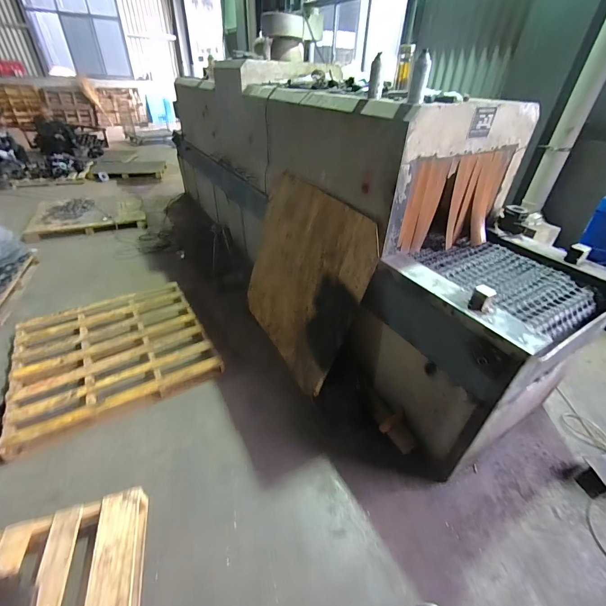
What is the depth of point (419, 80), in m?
1.112
